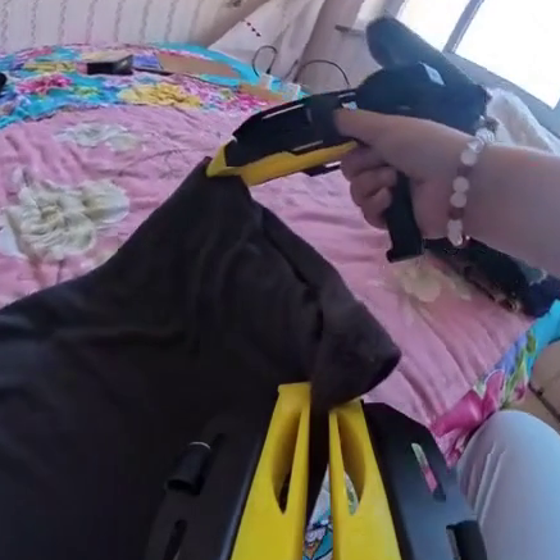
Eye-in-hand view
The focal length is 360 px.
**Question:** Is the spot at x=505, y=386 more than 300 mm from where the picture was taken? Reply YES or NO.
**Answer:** YES

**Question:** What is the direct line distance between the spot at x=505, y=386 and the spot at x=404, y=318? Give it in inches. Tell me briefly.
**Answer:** The spot at x=505, y=386 and the spot at x=404, y=318 sit about 8.8 in from each other.

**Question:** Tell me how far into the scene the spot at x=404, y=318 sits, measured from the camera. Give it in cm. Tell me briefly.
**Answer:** The spot at x=404, y=318 sits 46.2 cm from the camera.

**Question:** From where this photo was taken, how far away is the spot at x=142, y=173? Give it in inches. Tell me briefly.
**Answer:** Measured from the camera, the spot at x=142, y=173 is 22.8 in away.

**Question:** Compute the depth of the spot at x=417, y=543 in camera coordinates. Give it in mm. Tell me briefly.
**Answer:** From the viewpoint of this photo, the spot at x=417, y=543 is 55 mm away.

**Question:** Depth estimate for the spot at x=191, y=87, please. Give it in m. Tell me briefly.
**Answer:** The spot at x=191, y=87 sits 1.118 m from the camera.

